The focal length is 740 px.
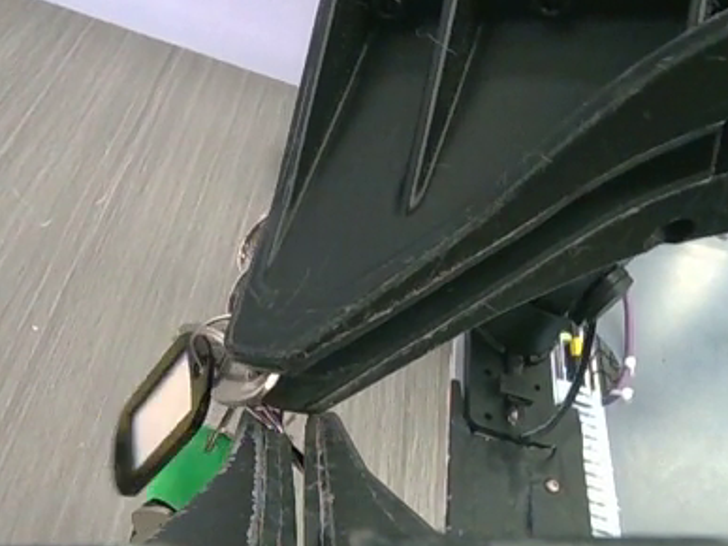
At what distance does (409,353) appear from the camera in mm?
126

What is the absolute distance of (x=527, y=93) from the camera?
0.12m

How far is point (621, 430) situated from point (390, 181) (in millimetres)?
510

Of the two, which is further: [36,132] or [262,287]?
[36,132]

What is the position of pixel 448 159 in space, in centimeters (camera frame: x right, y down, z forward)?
(1.3, -1.8, 12.1)

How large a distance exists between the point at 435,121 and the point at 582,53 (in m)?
0.03

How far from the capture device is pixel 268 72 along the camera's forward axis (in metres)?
0.79

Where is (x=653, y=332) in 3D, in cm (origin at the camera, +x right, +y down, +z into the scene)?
(25.5, 5.3, 66.7)

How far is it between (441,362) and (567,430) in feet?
0.35

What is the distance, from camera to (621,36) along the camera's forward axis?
0.12 m

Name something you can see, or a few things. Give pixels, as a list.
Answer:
- keys [190, 465]

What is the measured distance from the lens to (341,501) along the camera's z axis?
0.09 m

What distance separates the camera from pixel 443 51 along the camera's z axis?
0.408 feet

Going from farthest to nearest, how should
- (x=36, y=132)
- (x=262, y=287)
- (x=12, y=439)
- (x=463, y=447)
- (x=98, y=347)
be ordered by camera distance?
(x=36, y=132) → (x=463, y=447) → (x=98, y=347) → (x=12, y=439) → (x=262, y=287)

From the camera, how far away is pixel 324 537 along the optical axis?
79 mm

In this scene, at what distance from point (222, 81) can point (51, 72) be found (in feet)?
0.51

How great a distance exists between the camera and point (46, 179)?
1.819 feet

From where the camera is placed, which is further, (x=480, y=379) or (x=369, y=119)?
(x=480, y=379)
